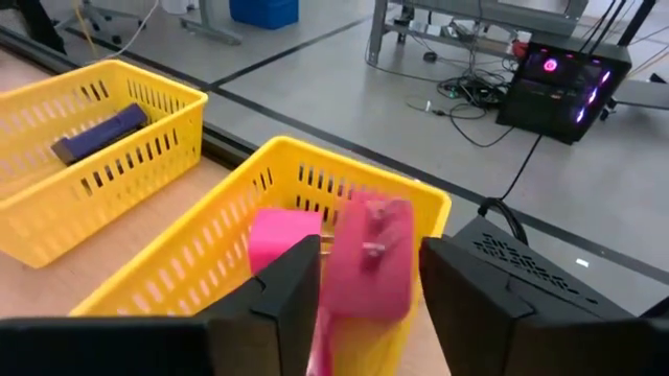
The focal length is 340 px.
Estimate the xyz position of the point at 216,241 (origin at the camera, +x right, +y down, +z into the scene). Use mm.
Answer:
(-64, 28, 181)

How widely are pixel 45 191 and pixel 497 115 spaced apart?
236.6 cm

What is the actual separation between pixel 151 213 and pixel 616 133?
264.2 centimetres

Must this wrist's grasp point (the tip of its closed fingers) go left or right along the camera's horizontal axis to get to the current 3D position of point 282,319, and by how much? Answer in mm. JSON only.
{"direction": "left", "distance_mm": 20}

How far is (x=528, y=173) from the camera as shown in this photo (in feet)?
5.629

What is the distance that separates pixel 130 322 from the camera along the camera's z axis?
0.035m

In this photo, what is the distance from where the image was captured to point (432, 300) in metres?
0.093

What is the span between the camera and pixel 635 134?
6.800 ft

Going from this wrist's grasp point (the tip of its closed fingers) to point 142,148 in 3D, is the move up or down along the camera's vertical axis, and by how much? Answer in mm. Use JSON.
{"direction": "up", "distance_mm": 45}

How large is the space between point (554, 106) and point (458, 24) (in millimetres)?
1052

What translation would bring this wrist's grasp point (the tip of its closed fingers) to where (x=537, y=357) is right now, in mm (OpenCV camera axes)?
(21, 8, -57)

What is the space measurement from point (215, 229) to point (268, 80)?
227.2 centimetres

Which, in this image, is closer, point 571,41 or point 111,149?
point 111,149

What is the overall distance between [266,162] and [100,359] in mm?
171

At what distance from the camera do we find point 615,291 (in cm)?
122.6

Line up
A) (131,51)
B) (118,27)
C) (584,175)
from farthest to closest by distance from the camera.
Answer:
(118,27) → (131,51) → (584,175)

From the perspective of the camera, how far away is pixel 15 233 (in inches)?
6.78

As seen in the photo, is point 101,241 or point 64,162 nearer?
point 101,241

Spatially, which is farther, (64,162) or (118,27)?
(118,27)

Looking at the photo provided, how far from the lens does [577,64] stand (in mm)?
1807

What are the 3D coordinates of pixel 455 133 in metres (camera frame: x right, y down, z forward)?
(0.697, -0.331, 1.975)

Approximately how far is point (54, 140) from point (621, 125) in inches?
110.30

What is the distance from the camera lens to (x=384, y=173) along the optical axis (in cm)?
19.3

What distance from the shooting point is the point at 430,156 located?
1.787 meters

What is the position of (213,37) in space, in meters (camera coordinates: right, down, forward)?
(-1.016, -1.268, 2.787)

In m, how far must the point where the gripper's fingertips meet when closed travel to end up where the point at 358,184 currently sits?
0.094

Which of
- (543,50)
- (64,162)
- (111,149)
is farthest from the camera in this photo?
(543,50)
